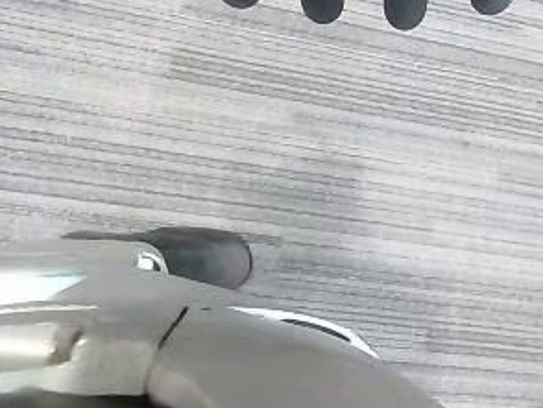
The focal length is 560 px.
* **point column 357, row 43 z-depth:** 60.1 cm
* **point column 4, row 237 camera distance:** 58.6 cm
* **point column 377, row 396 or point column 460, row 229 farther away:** Point column 460, row 229
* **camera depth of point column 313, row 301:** 60.2 cm
